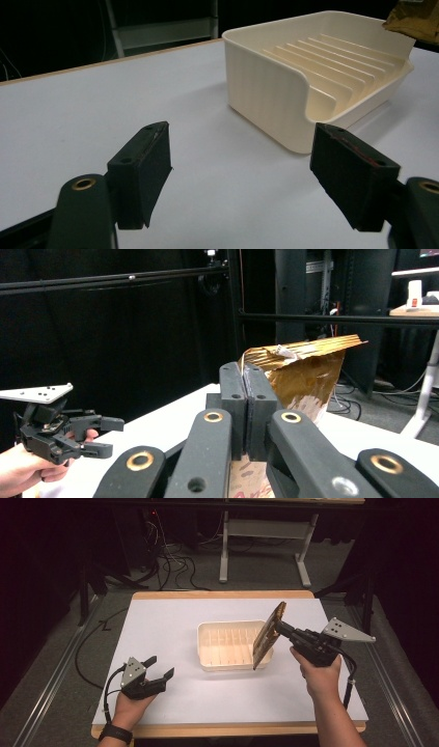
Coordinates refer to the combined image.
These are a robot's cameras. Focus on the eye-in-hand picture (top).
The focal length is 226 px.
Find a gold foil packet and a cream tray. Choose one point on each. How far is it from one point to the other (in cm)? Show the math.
Gold foil packet: pixel (412, 21), depth ~ 24.1 cm
Cream tray: pixel (264, 88), depth ~ 22.4 cm
Difference across the image ~ 18.0 cm
Depth difference = 24.1 - 22.4 = 1.7 cm
Straight-line distance = sqrt(difference across the image**2 + depth difference**2) = sqrt(18.0**2 + 1.7**2) = 18.1 cm
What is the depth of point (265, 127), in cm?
25.1
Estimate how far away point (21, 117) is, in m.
0.27
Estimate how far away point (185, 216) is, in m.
0.18
